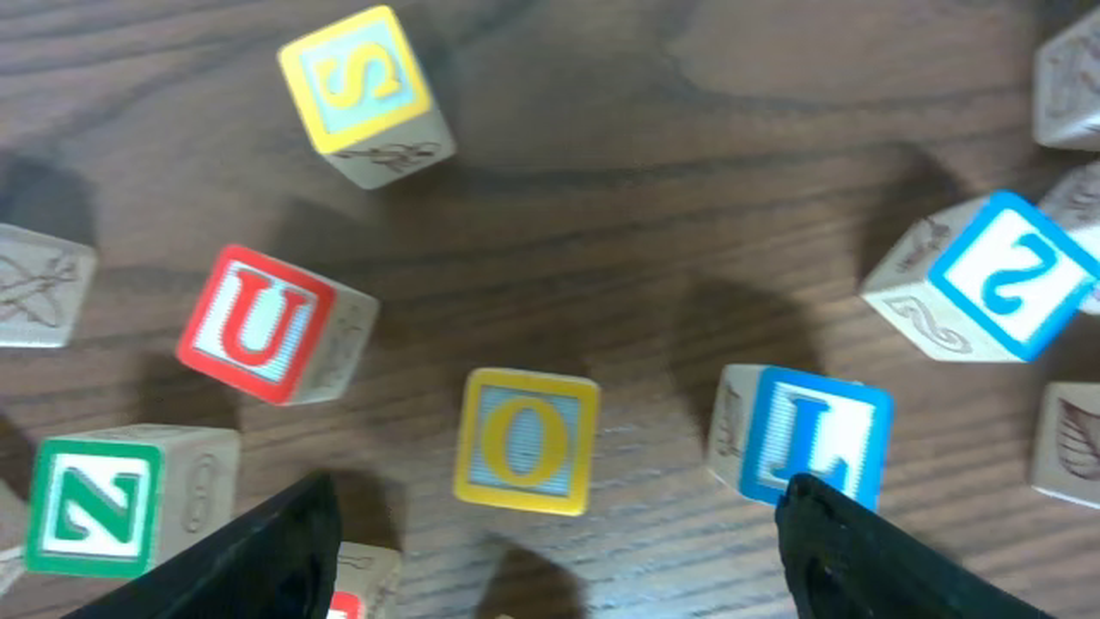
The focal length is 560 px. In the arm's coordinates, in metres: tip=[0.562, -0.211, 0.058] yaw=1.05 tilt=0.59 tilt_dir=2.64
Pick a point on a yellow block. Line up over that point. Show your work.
Yellow block: pixel (528, 411)
Going straight down, the gripper lands at: (549, 480)
Offset right in the image ≈ -0.005 m
Offset up in the image ≈ 0.015 m
Image right, in the arm's axes = (cos(yaw), sin(yaw)) = (cos(1.05), sin(1.05)) = (0.498, 0.867)
Image up, in the arm's axes = (-sin(yaw), cos(yaw)) = (-0.867, 0.498)
Move = offset right * image right + offset up * image up = -0.005 * (0.498, 0.867) + 0.015 * (-0.867, 0.498) = (-0.015, 0.003) m
Goal = tip + move = (0.562, -0.211) + (-0.015, 0.003) = (0.547, -0.208) m
Distance to move = sqrt((-0.015)^2 + 0.003^2) = 0.015 m
Lined up to begin with (within 0.02 m)? 0.015 < 0.02, so yes
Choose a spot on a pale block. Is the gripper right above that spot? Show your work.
Pale block: pixel (47, 265)
Going straight down, the gripper lands at: (549, 480)
Offset right in the image ≈ -0.136 m
Offset up in the image ≈ 0.050 m
Image right, in the arm's axes = (cos(yaw), sin(yaw)) = (cos(1.05), sin(1.05)) = (0.498, 0.867)
Image up, in the arm's axes = (-sin(yaw), cos(yaw)) = (-0.867, 0.498)
Move = offset right * image right + offset up * image up = -0.136 * (0.498, 0.867) + 0.050 * (-0.867, 0.498) = (-0.111, -0.093) m
Goal = tip + move = (0.562, -0.211) + (-0.111, -0.093) = (0.451, -0.304) m
Distance to move = sqrt((-0.111)^2 + (-0.093)^2) = 0.145 m
Lined up (within 0.02 m)? 0.145 >= 0.02, so no
